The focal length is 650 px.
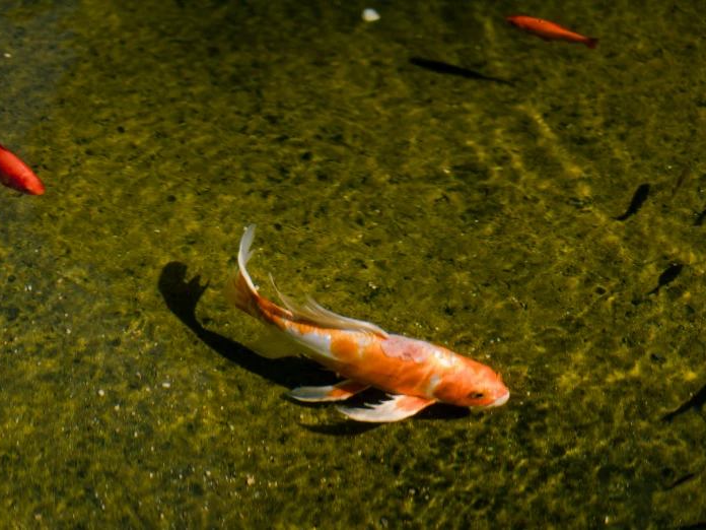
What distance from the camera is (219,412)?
384 centimetres

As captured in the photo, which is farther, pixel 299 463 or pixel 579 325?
pixel 579 325

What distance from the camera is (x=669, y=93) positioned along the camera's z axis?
6109 mm

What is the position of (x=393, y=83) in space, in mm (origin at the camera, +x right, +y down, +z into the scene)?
(374, -1692, 6129)

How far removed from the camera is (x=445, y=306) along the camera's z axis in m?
4.41

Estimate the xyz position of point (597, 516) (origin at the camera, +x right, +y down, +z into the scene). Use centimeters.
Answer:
(131, 134, 353)

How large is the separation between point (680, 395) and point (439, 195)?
7.19 ft

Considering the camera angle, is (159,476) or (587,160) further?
(587,160)

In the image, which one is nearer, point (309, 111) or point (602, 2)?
point (309, 111)

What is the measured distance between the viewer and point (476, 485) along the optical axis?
364 centimetres

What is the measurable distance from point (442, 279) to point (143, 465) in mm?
2263

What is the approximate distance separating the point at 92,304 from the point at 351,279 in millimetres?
1721

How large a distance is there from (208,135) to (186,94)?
2.08 ft

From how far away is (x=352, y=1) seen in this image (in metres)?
6.99

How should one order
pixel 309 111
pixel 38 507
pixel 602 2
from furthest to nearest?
1. pixel 602 2
2. pixel 309 111
3. pixel 38 507

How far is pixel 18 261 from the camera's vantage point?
14.6ft

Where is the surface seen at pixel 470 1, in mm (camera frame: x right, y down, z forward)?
(1260, -2834, 7077)

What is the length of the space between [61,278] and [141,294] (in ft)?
1.88

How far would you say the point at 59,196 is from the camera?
4.86 m

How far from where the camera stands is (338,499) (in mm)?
3554

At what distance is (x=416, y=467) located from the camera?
12.1ft

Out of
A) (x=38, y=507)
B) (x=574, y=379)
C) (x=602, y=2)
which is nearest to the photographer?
(x=38, y=507)

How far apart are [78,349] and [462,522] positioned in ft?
8.21
